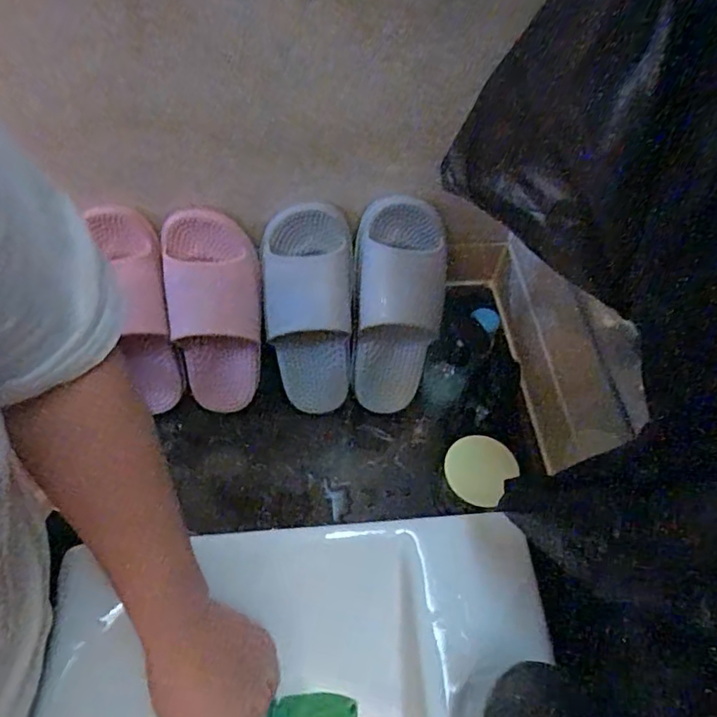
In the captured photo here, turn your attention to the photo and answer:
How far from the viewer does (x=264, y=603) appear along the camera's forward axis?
0.539 meters

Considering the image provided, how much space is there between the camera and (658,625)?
436 mm

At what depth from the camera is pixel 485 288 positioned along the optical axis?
2.505ft

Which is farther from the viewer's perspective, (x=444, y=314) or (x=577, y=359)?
(x=444, y=314)

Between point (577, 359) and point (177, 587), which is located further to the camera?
point (577, 359)

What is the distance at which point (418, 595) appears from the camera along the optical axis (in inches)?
20.64

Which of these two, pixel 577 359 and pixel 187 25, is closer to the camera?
pixel 187 25

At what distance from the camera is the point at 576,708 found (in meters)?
0.449

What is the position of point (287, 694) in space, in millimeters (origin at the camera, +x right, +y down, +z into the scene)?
(-67, 318, 531)

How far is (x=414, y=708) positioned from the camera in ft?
1.675

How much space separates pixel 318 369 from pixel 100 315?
365 mm

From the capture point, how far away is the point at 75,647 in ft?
1.549

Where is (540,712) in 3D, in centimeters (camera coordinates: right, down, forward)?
(15.1, 29.4, 46.4)

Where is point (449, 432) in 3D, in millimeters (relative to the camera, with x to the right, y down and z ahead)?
(117, 94, 716)

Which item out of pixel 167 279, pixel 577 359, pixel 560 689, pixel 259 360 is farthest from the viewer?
pixel 259 360

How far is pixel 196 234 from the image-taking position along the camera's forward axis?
23.32 inches

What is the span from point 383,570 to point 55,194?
412 mm

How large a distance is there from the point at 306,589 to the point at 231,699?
0.125 meters

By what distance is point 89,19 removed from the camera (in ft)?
1.403

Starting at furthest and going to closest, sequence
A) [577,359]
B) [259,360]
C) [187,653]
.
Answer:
1. [259,360]
2. [577,359]
3. [187,653]

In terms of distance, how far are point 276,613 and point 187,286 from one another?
348mm

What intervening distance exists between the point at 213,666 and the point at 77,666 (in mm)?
144

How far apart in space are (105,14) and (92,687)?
1.782ft
